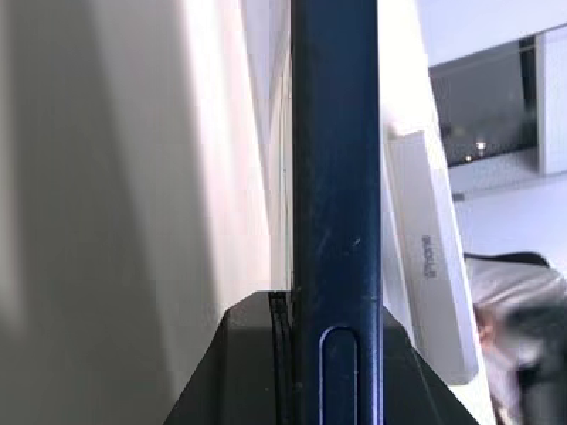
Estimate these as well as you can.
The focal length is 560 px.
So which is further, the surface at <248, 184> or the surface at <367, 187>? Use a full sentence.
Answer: Looking at the surface at <248, 184> and the surface at <367, 187>, the one further back is the surface at <248, 184>.
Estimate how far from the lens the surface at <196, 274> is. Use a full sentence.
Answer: The surface at <196, 274> lies at roughly 13.3 cm from the camera.
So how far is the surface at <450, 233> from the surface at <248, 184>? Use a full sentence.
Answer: The segment joining the surface at <450, 233> and the surface at <248, 184> has a length of 26.6 cm.
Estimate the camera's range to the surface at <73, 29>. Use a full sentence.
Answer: From where the picture was taken, the surface at <73, 29> is about 11.2 cm away.
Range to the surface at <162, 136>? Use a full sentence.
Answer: Seen from the camera, the surface at <162, 136> lies at a depth of 13.3 cm.
